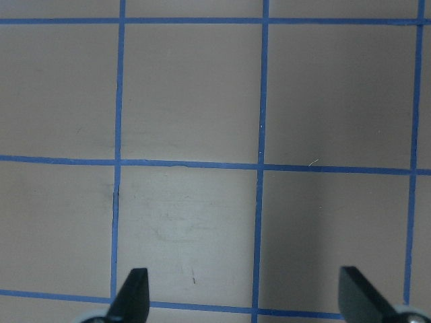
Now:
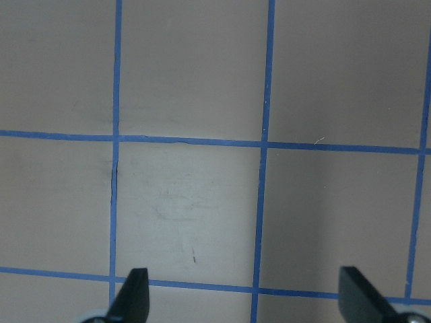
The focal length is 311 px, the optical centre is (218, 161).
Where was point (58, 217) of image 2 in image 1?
[61, 239]
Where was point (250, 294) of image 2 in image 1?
[249, 315]
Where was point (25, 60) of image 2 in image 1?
[32, 89]
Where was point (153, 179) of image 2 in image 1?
[153, 201]
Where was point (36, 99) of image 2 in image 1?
[42, 126]
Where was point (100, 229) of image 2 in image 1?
[102, 251]
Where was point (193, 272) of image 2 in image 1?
[193, 294]
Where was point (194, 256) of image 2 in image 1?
[194, 277]
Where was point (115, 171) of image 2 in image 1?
[117, 194]
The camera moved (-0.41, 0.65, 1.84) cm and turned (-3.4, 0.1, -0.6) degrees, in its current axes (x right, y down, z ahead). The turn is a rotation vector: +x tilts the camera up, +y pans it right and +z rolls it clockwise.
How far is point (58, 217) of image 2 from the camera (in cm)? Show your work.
In image 1: (61, 239)
Lens distortion: small
Without the rotation = (61, 239) rotated by (3.4, -0.1, 0.6) degrees = (62, 218)
Parallax in x = 62 - 58 = 4 px, too small to triangulate
Depth by eye ≈ 52.7 cm
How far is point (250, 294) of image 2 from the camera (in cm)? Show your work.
In image 1: (249, 315)
Lens distortion: small
Without the rotation = (249, 315) rotated by (3.4, -0.1, 0.6) degrees = (246, 293)
Parallax in x = 246 - 250 = -4 px, too small to triangulate
Depth by eye ≈ 51.2 cm
